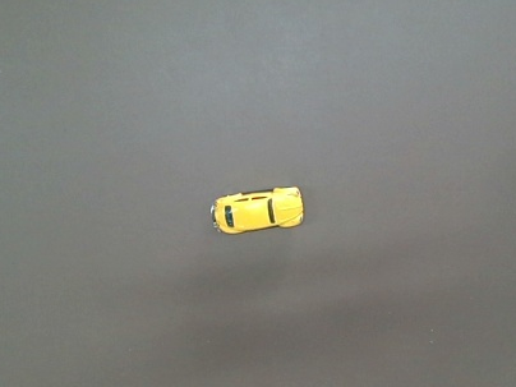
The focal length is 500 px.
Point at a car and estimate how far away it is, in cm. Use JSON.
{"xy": [276, 207], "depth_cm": 58.4}
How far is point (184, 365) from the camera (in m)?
0.647
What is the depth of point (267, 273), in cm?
62.6
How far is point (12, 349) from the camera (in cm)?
63.9
